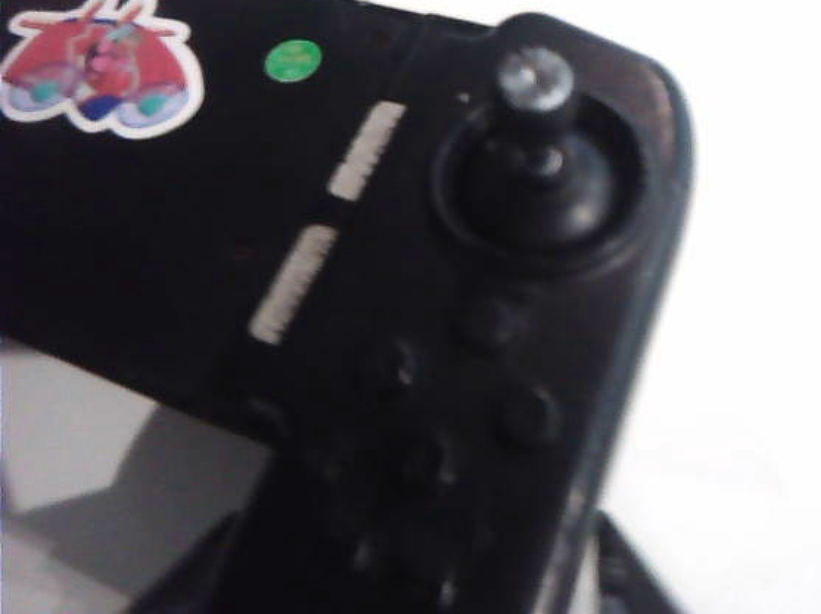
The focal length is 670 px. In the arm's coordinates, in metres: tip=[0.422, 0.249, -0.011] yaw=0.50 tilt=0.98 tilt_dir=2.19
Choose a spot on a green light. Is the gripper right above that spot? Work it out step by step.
Green light: pixel (292, 61)
Spot straight below the gripper: (417, 519)
Offset right in the picture ≈ -0.022 m
Offset up in the picture ≈ 0.072 m
Picture right, in the arm's axes = (cos(yaw), sin(yaw)) = (cos(0.50), sin(0.50)) = (0.878, 0.479)
Picture up, in the arm's axes = (-sin(yaw), cos(yaw)) = (-0.479, 0.878)
Move = offset right × picture right + offset up × picture up = -0.022 × (0.878, 0.479) + 0.072 × (-0.479, 0.878) = (-0.054, 0.053) m
Target = tip + move = (0.422, 0.249) + (-0.054, 0.053) = (0.368, 0.302) m
Length of the move = √((-0.054)² + 0.053²) = 0.076 m
Lined up (within 0.02 m)? 0.076 ≥ 0.02, so no
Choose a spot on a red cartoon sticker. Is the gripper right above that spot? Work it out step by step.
Red cartoon sticker: pixel (106, 65)
Spot straight below the gripper: (417, 519)
Offset right in the picture ≈ -0.057 m
Offset up in the picture ≈ 0.075 m
Picture right, in the arm's axes = (cos(yaw), sin(yaw)) = (cos(0.50), sin(0.50)) = (0.878, 0.479)
Picture up, in the arm's axes = (-sin(yaw), cos(yaw)) = (-0.479, 0.878)
Move = offset right × picture right + offset up × picture up = -0.057 × (0.878, 0.479) + 0.075 × (-0.479, 0.878) = (-0.086, 0.039) m
Target = tip + move = (0.422, 0.249) + (-0.086, 0.039) = (0.336, 0.288) m
Length of the move = √((-0.086)² + 0.039²) = 0.094 m
Lined up (within 0.02 m)? 0.094 ≥ 0.02, so no
